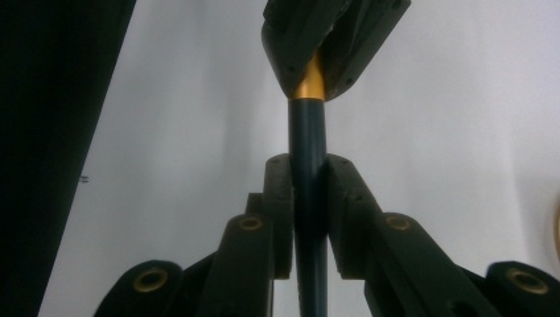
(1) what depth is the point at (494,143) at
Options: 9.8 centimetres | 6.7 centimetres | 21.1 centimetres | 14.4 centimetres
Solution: 21.1 centimetres
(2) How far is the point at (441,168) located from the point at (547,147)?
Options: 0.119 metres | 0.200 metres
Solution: 0.119 metres
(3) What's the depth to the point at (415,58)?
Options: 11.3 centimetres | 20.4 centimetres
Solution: 20.4 centimetres
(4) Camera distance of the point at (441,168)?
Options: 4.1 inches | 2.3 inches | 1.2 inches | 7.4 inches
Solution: 7.4 inches
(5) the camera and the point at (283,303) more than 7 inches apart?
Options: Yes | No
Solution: No
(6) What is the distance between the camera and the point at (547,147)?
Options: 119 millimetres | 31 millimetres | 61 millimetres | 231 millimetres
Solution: 231 millimetres
